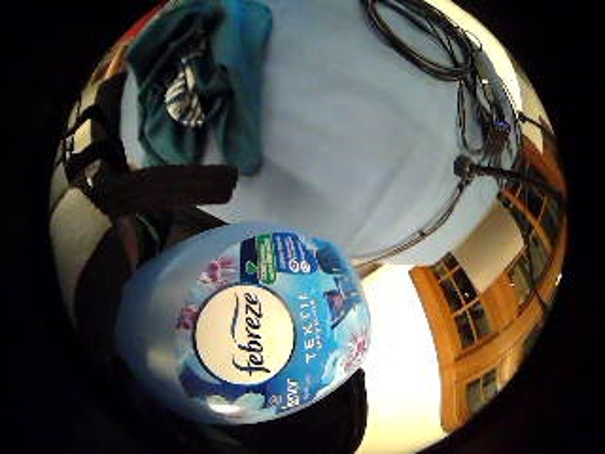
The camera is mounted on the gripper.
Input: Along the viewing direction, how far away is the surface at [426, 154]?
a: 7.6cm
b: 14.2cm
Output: b
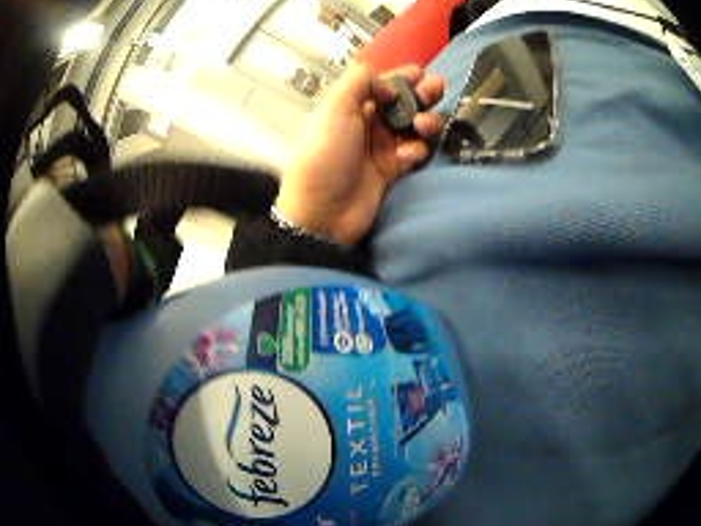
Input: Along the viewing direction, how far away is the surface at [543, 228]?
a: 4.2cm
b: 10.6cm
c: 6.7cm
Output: c
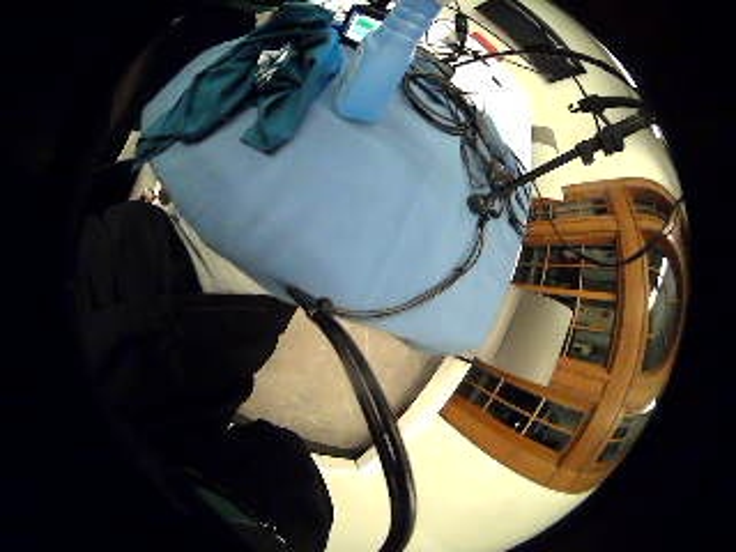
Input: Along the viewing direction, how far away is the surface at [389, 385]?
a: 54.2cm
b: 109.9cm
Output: b
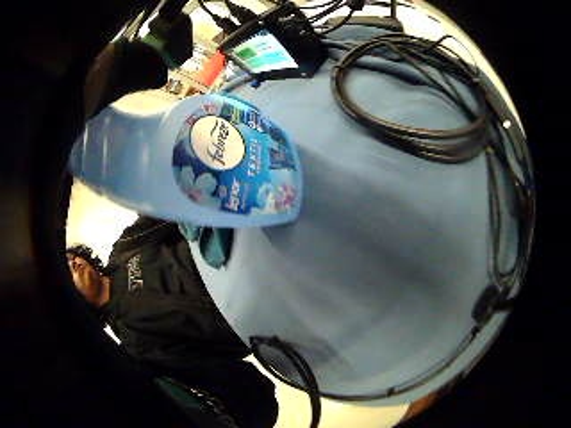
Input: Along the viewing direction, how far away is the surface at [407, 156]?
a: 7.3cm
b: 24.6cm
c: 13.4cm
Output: a
